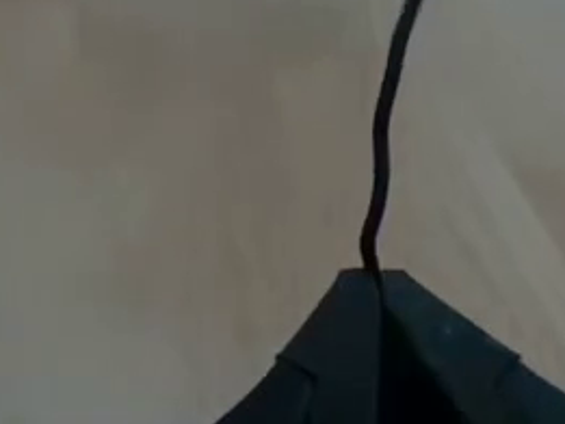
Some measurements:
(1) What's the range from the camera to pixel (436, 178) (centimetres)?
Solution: 15.6 centimetres.
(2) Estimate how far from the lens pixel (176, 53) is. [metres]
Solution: 0.175 metres.
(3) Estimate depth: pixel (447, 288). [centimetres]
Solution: 14.2 centimetres.
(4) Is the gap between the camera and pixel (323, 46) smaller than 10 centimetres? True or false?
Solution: False.
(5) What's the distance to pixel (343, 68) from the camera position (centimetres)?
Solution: 17.3 centimetres.
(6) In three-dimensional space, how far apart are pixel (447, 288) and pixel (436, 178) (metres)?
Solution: 0.027 metres.
